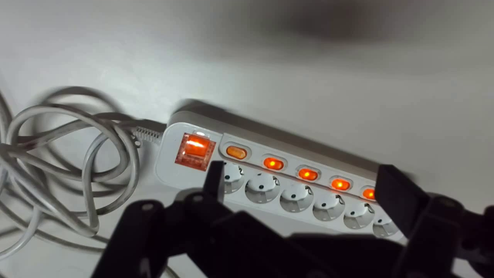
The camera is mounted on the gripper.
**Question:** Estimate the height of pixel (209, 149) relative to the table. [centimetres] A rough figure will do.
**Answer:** It's 4 centimeters up.

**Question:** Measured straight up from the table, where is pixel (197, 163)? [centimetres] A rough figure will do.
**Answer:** It's 4 centimeters up.

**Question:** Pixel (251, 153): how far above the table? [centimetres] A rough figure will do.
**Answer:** Its height is 4 centimeters.

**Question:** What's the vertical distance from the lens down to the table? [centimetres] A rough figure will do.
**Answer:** It's 30 centimeters up.

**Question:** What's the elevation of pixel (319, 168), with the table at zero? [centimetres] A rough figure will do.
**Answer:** Its height is 3 centimeters.

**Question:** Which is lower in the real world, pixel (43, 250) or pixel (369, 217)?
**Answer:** Pixel (43, 250) is lower.

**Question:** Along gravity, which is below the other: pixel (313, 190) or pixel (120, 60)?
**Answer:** It's pixel (120, 60).

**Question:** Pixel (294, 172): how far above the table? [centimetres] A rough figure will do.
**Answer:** It's 3 centimeters up.

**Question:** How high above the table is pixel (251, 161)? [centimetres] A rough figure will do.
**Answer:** Its height is 3 centimeters.

